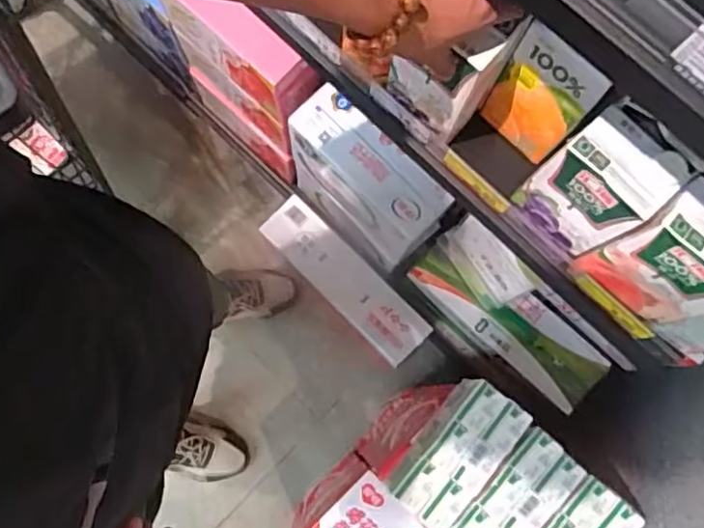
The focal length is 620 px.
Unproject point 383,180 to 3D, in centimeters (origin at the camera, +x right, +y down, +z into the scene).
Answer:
(4.6, -12.3, 92.7)

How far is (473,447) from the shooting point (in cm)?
80.6

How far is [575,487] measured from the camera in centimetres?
80.1

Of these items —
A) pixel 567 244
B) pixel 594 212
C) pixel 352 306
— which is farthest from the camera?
pixel 352 306

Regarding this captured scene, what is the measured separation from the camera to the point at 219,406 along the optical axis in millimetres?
1302

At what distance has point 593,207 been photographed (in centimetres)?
58.0

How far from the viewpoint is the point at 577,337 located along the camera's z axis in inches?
40.84

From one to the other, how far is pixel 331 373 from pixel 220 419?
0.820 feet

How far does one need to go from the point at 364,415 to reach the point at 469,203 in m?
0.677

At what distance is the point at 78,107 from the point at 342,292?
0.813 meters

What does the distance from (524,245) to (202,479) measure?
0.847 meters

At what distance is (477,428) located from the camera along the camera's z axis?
0.809 metres

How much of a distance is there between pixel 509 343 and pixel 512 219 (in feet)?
1.249

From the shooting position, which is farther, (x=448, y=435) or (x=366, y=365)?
(x=366, y=365)

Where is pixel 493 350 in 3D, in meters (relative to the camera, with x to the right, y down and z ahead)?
(0.234, 0.144, 1.048)

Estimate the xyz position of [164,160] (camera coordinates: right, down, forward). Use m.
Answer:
(-0.430, -0.237, 1.410)

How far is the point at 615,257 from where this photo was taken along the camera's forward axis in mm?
615

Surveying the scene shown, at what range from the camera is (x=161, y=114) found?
1.415m

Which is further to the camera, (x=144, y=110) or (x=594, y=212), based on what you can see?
(x=144, y=110)

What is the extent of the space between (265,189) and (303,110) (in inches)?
18.19

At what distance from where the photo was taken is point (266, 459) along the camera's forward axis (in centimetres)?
129.5

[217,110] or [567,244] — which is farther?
[217,110]

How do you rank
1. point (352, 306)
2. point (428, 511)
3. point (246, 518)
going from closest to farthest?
point (428, 511), point (352, 306), point (246, 518)
